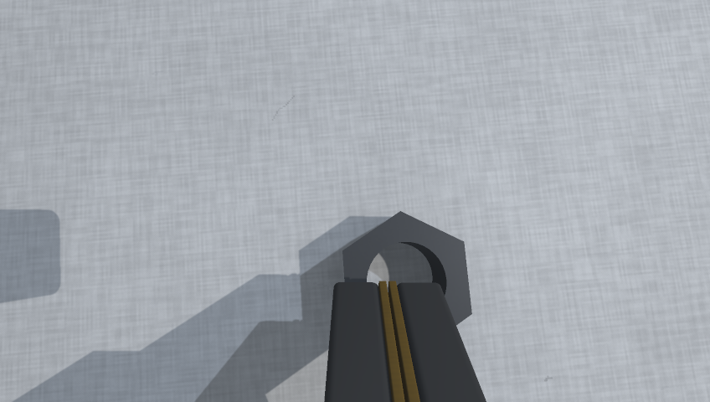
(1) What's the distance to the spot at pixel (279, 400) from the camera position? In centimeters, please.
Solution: 13.1 centimeters
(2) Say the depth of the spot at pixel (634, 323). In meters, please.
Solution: 0.136 meters
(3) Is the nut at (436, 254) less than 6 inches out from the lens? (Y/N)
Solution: Y
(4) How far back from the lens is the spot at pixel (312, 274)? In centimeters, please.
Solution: 13.7 centimeters
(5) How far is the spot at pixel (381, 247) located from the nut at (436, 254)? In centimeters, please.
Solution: 1.7 centimeters
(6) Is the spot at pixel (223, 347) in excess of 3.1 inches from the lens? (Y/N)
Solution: Y
